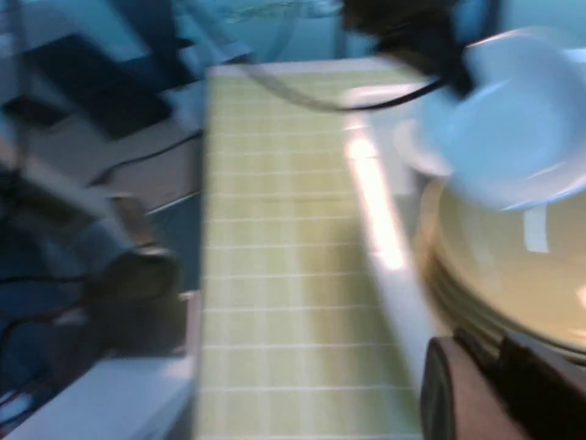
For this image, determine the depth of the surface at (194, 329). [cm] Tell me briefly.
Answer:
The surface at (194, 329) appears at a camera distance of 54.4 centimetres.
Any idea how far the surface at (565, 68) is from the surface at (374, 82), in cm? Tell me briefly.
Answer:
From the surface at (565, 68) to the surface at (374, 82) it is 46.0 centimetres.
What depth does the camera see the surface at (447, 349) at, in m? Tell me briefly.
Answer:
The surface at (447, 349) sits 0.111 metres from the camera.
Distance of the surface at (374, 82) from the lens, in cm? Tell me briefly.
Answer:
The surface at (374, 82) has a depth from the camera of 83.2 centimetres.
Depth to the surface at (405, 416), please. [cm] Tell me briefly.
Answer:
From the lens, the surface at (405, 416) is about 46.9 centimetres away.
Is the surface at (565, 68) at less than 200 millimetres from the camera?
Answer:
No
